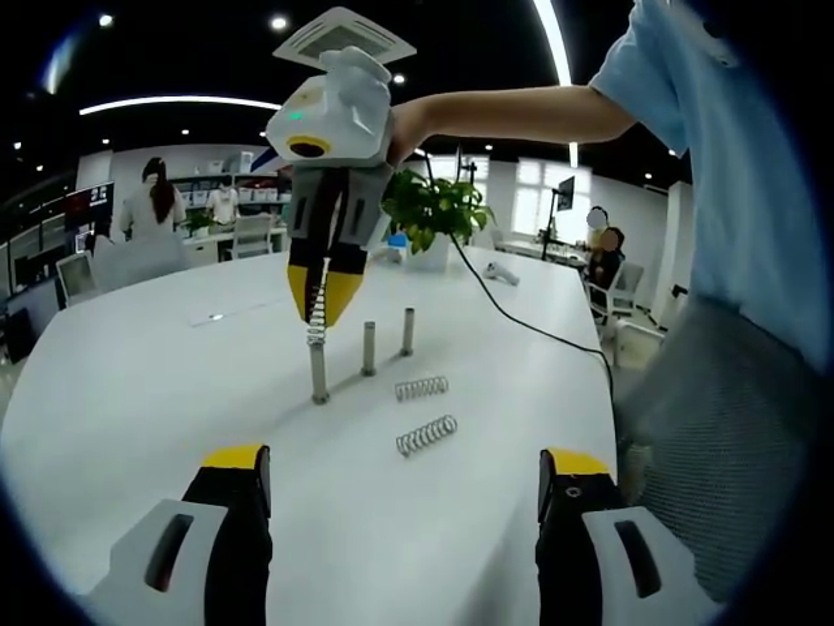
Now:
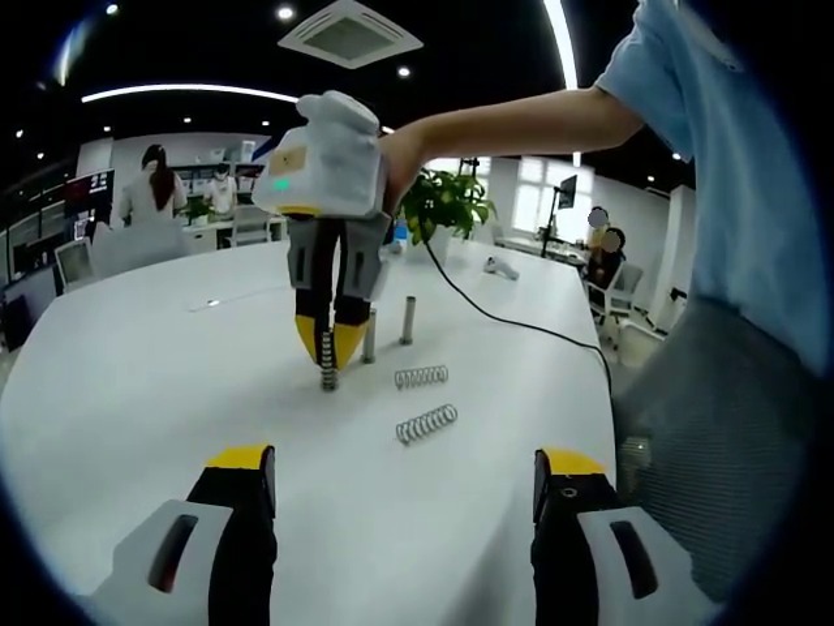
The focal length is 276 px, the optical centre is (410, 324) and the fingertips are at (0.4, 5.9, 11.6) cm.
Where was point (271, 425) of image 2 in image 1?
[271, 436]
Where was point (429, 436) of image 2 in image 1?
[429, 447]
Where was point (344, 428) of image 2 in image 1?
[343, 439]
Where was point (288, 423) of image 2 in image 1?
[288, 434]
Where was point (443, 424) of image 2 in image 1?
[443, 435]
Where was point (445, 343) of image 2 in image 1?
[445, 353]
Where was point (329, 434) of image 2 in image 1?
[327, 444]
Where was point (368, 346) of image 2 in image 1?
[368, 357]
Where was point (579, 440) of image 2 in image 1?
[581, 442]
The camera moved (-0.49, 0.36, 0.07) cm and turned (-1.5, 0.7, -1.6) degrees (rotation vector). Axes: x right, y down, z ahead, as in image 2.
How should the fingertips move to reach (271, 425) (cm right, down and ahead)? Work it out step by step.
In image 1: (271, 436)
Lens distortion: too large to triangulate
Depth by eye ≈ 18.4 cm
Right of the camera ≈ -10.7 cm
Down from the camera ≈ 7.9 cm
From the fingertips = (right, down, depth) − fingertips = (-10.7, 7.9, 18.4) − (0.4, 5.9, 11.6) = (-11.1, 2.0, 6.8) cm
If I closed now, would that point be between the fingertips? no
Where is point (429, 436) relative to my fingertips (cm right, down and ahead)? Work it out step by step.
In image 1: (429, 447)
Lens distortion: small
Corrected for the turn = (429, 447) rotated by (1.5, -0.7, 1.6) degrees = (422, 439)
Parallax in x = 422 − 429 = -7 px, too small to triangulate
Depth by eye ≈ 20.1 cm
Right of the camera ≈ 1.5 cm
Down from the camera ≈ 8.7 cm
From the fingertips = (right, down, depth) − fingertips = (1.5, 8.7, 20.1) − (0.4, 5.9, 11.6) = (1.1, 2.8, 8.5) cm
If I closed now, would that point be between the fingertips? no
